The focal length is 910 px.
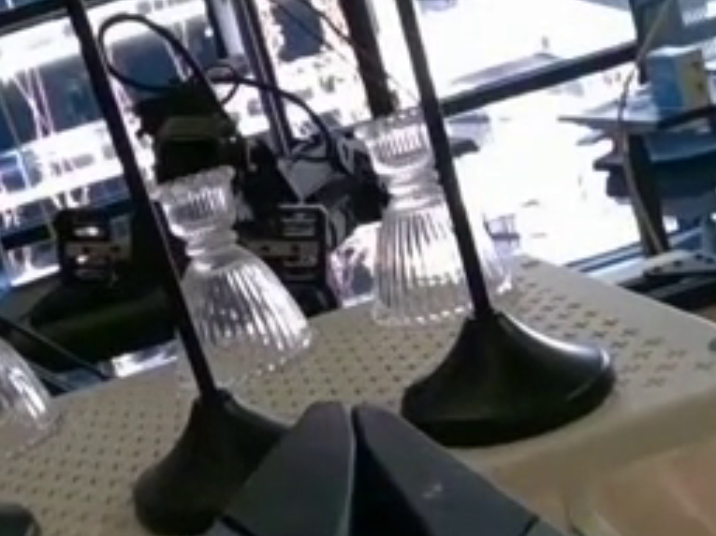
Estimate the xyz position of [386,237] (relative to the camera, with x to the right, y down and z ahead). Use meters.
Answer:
(0.012, -0.014, 0.434)

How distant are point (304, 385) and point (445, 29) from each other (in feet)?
12.107

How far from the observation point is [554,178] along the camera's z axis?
3660mm

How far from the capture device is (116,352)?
49.58 inches

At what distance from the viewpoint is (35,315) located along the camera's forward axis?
4.184 ft

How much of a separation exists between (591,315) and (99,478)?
0.197 m

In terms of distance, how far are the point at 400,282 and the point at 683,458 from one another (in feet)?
0.767

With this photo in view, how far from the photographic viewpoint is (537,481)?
0.258m

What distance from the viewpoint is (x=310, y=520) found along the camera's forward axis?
7.4 centimetres

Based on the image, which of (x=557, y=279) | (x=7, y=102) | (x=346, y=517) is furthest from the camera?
(x=7, y=102)

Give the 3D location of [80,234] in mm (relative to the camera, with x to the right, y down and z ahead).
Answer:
(-193, -23, 617)

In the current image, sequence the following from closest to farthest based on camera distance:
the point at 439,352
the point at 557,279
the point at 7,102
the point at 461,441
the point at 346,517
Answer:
1. the point at 346,517
2. the point at 461,441
3. the point at 439,352
4. the point at 557,279
5. the point at 7,102

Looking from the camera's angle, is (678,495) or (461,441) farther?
(678,495)

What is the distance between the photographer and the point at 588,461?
0.854ft

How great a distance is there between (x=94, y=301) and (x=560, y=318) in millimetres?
1036

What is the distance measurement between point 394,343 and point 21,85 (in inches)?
146.73

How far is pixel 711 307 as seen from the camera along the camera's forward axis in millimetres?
792

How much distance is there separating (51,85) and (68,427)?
364.1cm

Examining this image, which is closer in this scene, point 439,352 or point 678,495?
point 439,352

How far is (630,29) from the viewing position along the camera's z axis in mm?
3960

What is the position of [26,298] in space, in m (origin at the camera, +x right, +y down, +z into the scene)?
(-0.496, 0.046, 1.319)

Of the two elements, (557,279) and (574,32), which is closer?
(557,279)

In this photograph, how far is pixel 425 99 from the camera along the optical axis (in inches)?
11.08
